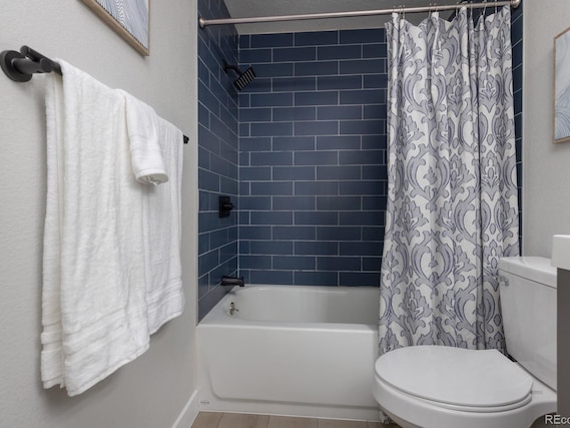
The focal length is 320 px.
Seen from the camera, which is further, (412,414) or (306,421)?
(306,421)

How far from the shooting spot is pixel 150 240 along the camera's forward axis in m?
1.03

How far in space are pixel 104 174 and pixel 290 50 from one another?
2021mm

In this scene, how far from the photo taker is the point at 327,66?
93.9 inches

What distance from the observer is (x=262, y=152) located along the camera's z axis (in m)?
2.46

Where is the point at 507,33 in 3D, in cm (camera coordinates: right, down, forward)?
(107, -87, 152)

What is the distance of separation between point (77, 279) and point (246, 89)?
207 centimetres

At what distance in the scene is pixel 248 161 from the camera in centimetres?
248

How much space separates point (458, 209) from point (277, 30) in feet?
6.05

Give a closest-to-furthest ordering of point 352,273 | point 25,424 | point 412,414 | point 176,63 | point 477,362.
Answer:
1. point 25,424
2. point 412,414
3. point 477,362
4. point 176,63
5. point 352,273

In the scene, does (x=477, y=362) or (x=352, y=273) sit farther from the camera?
(x=352, y=273)

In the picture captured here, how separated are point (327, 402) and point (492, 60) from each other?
1.88m

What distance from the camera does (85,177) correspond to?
0.76m

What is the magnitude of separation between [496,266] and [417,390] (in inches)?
31.1

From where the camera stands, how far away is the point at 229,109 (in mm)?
2264

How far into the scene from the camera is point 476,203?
151 centimetres

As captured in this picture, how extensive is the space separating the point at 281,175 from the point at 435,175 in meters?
1.18

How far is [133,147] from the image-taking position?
883mm

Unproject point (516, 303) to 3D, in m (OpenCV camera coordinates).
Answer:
(0.96, 0.37, 1.31)

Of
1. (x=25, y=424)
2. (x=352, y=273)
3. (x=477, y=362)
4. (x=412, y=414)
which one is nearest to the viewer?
(x=25, y=424)

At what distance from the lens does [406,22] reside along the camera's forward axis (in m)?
1.55

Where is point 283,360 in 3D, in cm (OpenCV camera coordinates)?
(0, 75, 164)
